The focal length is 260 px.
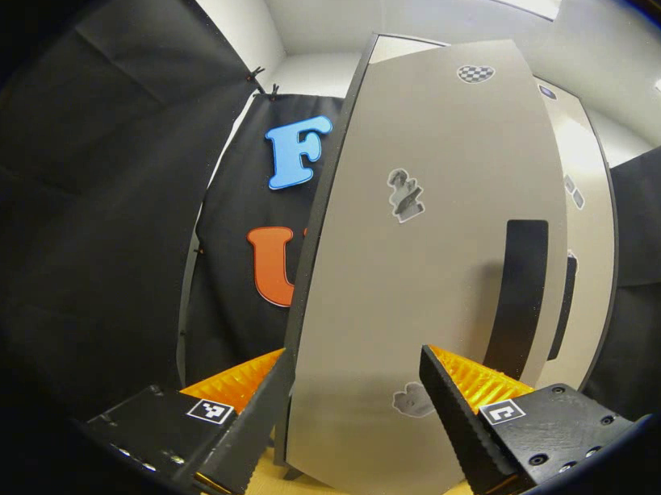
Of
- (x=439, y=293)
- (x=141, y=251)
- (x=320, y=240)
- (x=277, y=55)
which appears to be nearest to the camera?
(x=439, y=293)

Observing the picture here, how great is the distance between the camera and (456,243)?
22.6cm

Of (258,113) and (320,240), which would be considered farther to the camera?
(258,113)

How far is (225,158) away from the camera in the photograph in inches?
36.26

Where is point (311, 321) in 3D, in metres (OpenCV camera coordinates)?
(-0.023, 0.095, 0.282)

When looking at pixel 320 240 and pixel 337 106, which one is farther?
pixel 337 106

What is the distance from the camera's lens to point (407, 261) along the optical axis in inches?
9.81

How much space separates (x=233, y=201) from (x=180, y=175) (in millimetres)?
243

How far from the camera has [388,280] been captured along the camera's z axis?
254 mm

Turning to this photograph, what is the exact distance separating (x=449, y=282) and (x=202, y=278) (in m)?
0.85

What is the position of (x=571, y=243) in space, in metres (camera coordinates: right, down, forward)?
(0.305, -0.002, 0.221)

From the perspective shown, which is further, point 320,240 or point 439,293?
point 320,240

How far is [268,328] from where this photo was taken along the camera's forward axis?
0.82 metres

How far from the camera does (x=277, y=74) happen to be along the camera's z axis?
1.74 m

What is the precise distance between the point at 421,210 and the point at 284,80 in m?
2.19

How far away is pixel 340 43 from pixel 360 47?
18.3cm

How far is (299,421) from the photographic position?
10.31 inches

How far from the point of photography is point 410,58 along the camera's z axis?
302 mm

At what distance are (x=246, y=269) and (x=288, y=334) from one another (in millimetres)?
615

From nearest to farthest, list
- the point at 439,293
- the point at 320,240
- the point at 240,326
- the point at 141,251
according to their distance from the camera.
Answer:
the point at 439,293
the point at 320,240
the point at 141,251
the point at 240,326

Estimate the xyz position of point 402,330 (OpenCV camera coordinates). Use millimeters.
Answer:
(69, 95, 236)

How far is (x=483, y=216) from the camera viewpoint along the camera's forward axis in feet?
0.70

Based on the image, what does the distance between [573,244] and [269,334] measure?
0.86m
